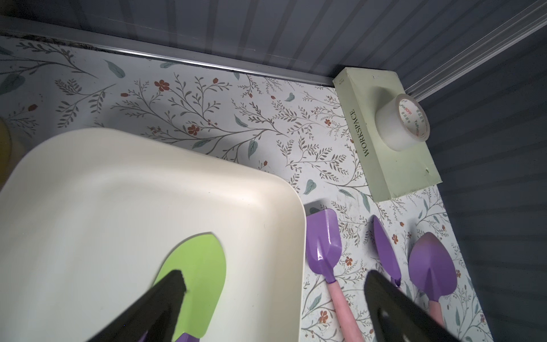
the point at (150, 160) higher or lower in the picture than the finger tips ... higher
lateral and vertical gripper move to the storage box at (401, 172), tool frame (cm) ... right 26.0; down 9.1
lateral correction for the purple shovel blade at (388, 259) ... right
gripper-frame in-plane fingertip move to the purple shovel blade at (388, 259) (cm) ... right 20.0; down 19.0
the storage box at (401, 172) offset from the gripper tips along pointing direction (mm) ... 280
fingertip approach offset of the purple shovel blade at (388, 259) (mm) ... 168
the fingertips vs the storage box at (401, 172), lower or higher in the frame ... lower
